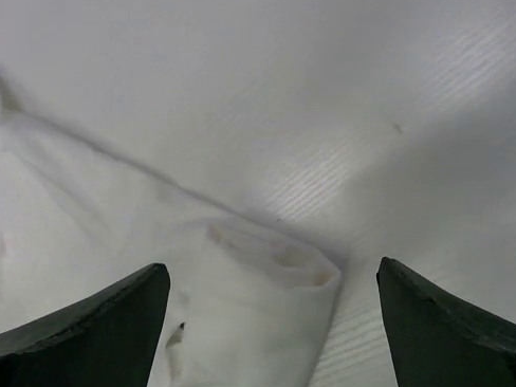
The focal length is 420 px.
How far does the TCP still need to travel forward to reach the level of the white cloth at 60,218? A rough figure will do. 124mm
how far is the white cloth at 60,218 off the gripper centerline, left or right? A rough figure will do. Left by 169mm
